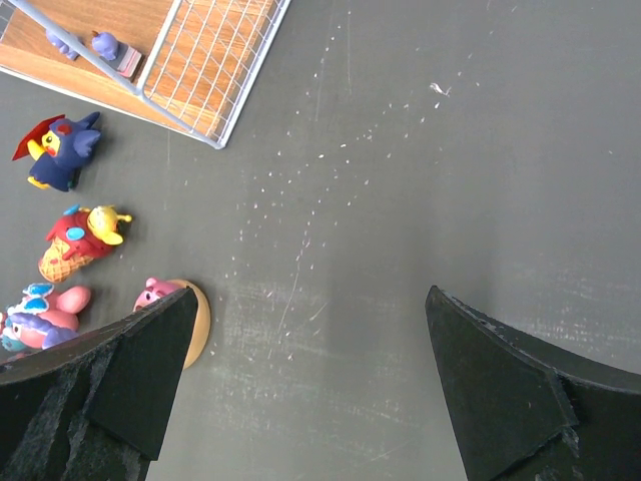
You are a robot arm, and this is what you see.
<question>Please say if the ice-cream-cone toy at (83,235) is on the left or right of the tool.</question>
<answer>Left</answer>
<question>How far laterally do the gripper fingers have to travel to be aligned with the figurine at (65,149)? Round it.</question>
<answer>Left 0.20 m</answer>
